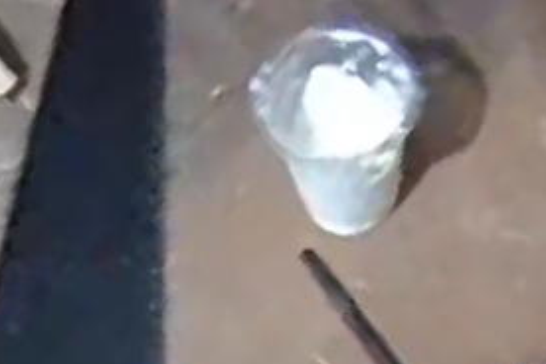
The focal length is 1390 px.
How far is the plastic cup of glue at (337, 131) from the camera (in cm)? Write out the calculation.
Endpoints: (338, 26), (338, 236)
Actual size: about 9.7 cm
Apparent size = 236 - 26 = 210 px
Distance from the camera = focal length * actual size / apparent size = 1390 * 9.7 / 210 = 64.2 cm
